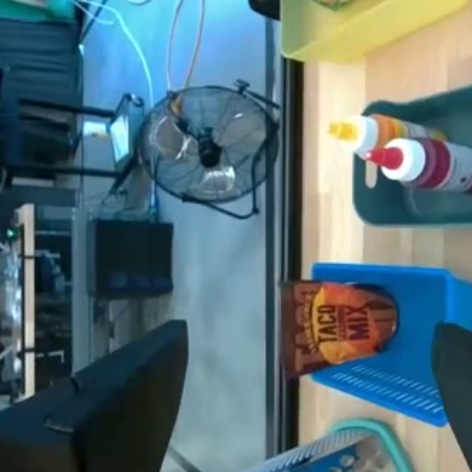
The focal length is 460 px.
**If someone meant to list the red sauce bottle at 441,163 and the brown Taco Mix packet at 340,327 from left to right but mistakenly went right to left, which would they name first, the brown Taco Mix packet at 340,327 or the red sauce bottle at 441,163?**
the red sauce bottle

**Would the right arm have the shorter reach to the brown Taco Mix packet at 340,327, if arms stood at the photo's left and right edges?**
yes

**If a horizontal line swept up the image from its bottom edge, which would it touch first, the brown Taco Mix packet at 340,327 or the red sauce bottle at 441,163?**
the brown Taco Mix packet

